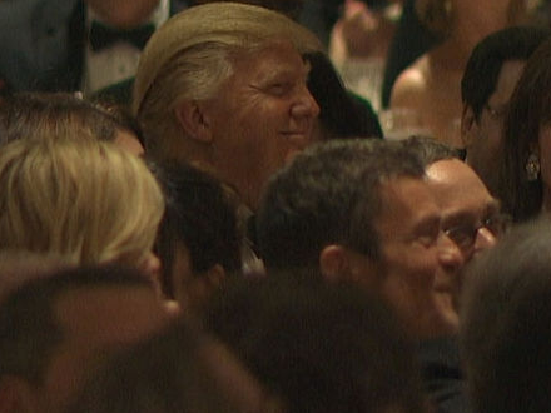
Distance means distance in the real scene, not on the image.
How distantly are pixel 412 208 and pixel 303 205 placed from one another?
20 centimetres

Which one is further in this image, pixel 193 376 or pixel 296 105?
pixel 296 105

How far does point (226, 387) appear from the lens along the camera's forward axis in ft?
15.0

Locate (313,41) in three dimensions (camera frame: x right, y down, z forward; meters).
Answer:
(0.09, -0.39, 10.86)

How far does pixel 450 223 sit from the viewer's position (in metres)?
8.75

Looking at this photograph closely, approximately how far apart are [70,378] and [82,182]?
1913 mm

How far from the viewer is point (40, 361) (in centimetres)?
544

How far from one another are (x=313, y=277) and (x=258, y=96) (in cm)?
469

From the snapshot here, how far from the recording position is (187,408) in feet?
14.4

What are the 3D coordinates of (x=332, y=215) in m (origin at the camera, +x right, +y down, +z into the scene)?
(0.10, 0.02, 8.24)

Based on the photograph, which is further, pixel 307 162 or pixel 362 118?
pixel 362 118

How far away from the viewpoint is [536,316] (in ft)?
19.9

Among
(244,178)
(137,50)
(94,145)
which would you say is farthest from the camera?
(137,50)

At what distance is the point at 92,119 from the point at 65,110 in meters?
0.07

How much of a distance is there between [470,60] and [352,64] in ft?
9.28

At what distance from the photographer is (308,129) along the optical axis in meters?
10.4

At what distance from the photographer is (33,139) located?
7.64 m

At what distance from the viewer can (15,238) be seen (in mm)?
7297

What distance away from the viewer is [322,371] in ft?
17.9

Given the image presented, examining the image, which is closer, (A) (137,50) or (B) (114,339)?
(B) (114,339)

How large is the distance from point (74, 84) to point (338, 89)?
4.50ft

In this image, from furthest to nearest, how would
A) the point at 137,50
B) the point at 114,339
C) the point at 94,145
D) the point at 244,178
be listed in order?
1. the point at 137,50
2. the point at 244,178
3. the point at 94,145
4. the point at 114,339

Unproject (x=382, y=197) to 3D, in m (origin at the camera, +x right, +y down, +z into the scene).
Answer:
(0.19, -0.02, 8.28)
